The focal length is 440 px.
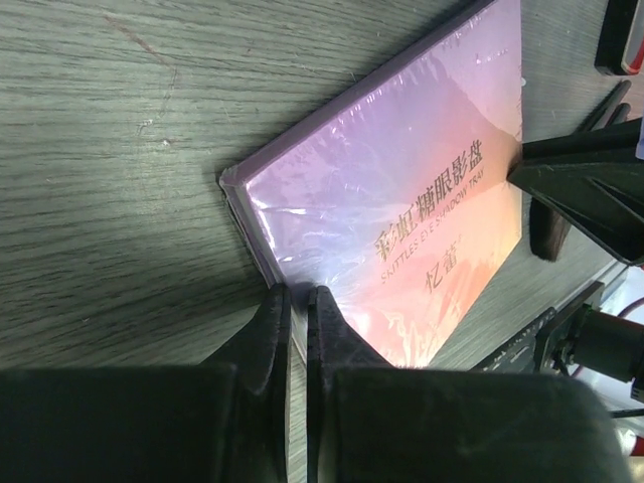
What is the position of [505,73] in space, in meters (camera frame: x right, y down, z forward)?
(0.090, -0.082, 0.216)

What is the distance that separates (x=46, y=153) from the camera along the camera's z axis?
0.296 feet

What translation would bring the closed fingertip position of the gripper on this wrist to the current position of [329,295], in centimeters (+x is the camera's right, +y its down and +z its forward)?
(1.1, -0.3, -1.7)

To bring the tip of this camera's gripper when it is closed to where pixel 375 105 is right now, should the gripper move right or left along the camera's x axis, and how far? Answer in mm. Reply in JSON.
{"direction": "right", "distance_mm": 28}

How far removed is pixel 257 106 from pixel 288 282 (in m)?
0.055

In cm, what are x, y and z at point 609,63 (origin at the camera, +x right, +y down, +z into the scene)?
(21.7, -13.5, 33.7)

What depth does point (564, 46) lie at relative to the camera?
28.7 centimetres

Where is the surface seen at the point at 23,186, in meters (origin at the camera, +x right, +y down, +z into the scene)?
(-0.063, -0.012, 0.089)

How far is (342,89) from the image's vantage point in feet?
0.494

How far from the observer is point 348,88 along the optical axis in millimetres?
152

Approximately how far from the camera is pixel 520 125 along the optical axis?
24.5 centimetres

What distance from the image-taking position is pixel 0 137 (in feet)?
0.275

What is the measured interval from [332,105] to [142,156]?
2.62 inches

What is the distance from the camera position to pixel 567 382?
3.5 centimetres

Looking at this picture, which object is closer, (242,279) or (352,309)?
(242,279)

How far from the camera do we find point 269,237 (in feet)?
0.426

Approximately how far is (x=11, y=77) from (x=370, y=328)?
0.472 ft

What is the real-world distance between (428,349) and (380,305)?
59 millimetres

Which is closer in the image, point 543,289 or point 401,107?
point 401,107

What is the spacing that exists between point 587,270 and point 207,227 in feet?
1.645

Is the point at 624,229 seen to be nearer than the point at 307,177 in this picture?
No

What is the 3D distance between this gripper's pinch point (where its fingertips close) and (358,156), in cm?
5.3

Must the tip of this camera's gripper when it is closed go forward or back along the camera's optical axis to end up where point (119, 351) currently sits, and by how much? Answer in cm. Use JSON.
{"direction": "back", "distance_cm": 3.5}

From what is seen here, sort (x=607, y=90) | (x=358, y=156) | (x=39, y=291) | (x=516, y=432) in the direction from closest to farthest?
(x=516, y=432), (x=39, y=291), (x=358, y=156), (x=607, y=90)

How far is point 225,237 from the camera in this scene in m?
0.130

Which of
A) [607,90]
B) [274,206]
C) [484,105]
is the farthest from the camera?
[607,90]

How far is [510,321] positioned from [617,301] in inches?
17.57
